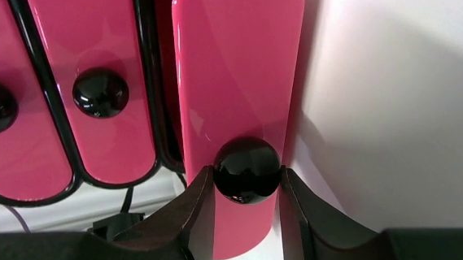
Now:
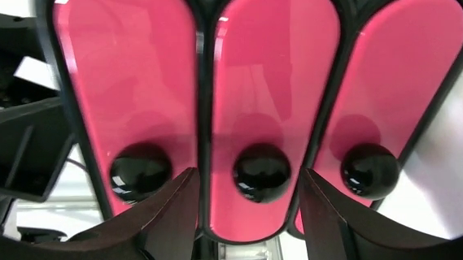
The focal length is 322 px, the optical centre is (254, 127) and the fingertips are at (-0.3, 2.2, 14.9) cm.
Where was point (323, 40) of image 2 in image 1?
out of view
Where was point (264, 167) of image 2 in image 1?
[99, 86]
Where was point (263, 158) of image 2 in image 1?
[96, 77]
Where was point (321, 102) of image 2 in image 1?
[135, 19]
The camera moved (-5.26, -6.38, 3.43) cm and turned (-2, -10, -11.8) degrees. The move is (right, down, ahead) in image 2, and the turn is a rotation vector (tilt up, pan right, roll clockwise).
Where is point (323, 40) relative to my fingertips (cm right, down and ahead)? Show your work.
Match in image 1: out of view, so can't triangulate
Estimated depth: about 13.0 cm
Right of the camera = (x - centre x) * depth / focal length = (323 - 254) * 13.0 / 322 = 2.8 cm
Down from the camera = (y - centre y) * depth / focal length = (40 - 127) * 13.0 / 322 = -3.5 cm
From the fingertips = (right, down, depth) - fingertips = (2.8, -3.5, 13.0) - (-0.3, 2.2, 14.9) = (3.1, -5.7, -1.9) cm
Between the fingers? no
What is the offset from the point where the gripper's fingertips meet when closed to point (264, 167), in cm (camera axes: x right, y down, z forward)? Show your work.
Match in image 1: (99, 86)
Lens distortion: small
Corrected for the turn = (99, 86) rotated by (2, 10, 11.8) degrees = (174, 54)
Shift in y = 54 - 167 = -113 px
Pixels from centre = 54 - 127 = -73 px
Depth = (focal length * move down - pixels from centre * move ahead) / shift = (322 * (-6.38) - (-73) * 3.43) / (-113) = (-2054.36 - (-250.39)) / (-113) = -1803.97 / (-113) = 16.0 cm
Right of the camera = (x - centre x) * depth / focal length = (264 - 254) * 16.0 / 322 = 0.5 cm
Down from the camera = (y - centre y) * depth / focal length = (167 - 127) * 16.0 / 322 = 2.0 cm
From the fingertips = (right, down, depth) - fingertips = (0.5, 2.0, 16.0) - (-0.3, 2.2, 14.9) = (0.8, -0.2, 1.1) cm
Between the fingers? maybe
